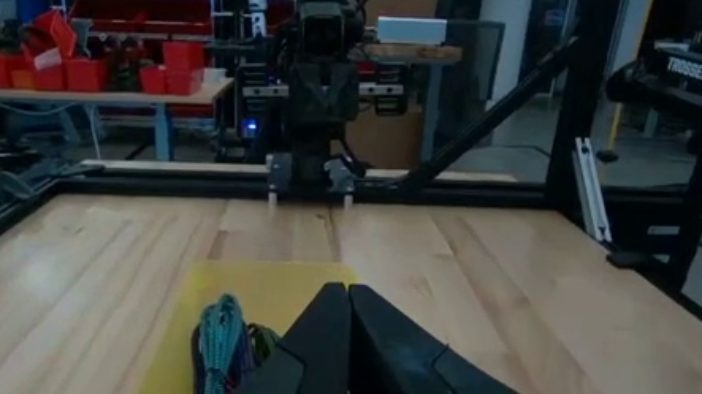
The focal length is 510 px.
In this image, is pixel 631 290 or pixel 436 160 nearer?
pixel 631 290

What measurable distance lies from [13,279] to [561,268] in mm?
585

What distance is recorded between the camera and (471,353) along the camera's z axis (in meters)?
0.423

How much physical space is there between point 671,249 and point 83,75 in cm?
209.0

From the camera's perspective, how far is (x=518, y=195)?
80.0 cm

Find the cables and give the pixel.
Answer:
(224, 348)

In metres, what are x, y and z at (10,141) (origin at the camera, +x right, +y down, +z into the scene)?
(-2.313, -0.380, 3.296)

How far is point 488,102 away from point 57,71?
97.90 inches

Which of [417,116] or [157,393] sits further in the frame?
[417,116]

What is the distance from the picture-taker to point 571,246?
26.28 inches

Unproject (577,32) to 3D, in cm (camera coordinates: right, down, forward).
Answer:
(29.8, -21.8, 71.8)

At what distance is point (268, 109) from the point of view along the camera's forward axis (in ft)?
1.869

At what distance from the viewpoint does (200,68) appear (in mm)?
2334

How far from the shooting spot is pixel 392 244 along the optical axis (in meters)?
0.628

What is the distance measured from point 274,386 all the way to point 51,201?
0.739m

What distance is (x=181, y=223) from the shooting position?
2.095 feet

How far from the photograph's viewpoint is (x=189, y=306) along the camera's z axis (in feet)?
1.485

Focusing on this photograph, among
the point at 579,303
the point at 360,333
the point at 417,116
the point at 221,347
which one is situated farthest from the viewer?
the point at 417,116
